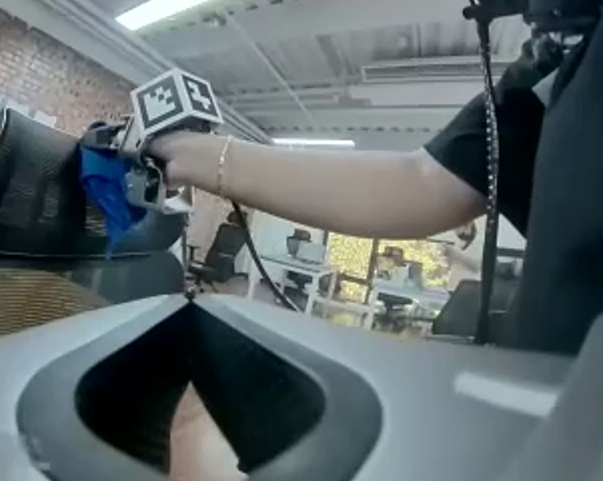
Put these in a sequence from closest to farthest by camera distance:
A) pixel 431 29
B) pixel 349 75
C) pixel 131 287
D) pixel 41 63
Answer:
pixel 131 287
pixel 41 63
pixel 431 29
pixel 349 75

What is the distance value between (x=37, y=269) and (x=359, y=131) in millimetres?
5053

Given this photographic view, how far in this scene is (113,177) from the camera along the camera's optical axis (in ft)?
1.030

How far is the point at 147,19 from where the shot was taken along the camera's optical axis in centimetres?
154.2

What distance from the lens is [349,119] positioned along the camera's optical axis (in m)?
4.326

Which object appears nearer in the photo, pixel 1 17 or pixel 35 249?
pixel 35 249

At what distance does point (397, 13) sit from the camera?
1904mm

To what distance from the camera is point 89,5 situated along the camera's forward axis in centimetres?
155.6

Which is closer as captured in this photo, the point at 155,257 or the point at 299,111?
the point at 155,257

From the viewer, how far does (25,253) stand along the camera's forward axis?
22.4 cm

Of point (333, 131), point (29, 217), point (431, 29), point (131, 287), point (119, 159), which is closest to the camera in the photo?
point (29, 217)

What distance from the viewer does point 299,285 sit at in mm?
4767

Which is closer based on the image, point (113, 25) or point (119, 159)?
point (119, 159)

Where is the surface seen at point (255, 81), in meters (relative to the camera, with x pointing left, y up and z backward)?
(0.473, 1.950, -3.420)

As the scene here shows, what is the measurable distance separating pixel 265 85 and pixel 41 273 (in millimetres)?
3805

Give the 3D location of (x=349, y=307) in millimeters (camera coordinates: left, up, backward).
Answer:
(-702, -967, -4765)

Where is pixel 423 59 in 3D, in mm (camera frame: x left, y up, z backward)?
(-1270, 1577, -2633)

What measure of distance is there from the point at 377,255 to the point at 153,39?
4498 mm

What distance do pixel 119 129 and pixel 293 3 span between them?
2544mm

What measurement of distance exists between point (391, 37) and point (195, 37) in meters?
1.923

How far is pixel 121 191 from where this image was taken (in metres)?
0.322

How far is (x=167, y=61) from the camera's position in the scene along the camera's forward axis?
8.479 feet

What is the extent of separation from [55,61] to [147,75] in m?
1.159
